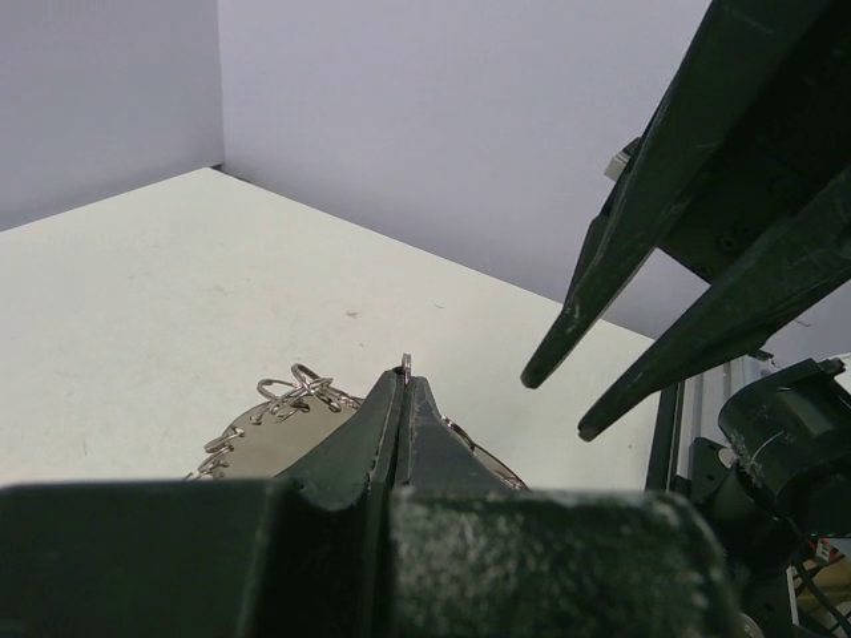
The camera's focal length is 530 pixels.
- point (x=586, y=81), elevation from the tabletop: 24 cm
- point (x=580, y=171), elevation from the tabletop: 14 cm
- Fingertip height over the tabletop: 22 cm
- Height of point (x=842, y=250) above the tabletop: 29 cm
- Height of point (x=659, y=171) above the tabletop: 29 cm
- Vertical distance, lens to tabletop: 33 cm
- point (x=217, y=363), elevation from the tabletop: 0 cm
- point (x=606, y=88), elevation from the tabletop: 24 cm
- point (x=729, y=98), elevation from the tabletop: 31 cm
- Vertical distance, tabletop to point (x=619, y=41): 28 cm
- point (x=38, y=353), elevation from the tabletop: 0 cm
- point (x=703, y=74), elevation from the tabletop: 31 cm
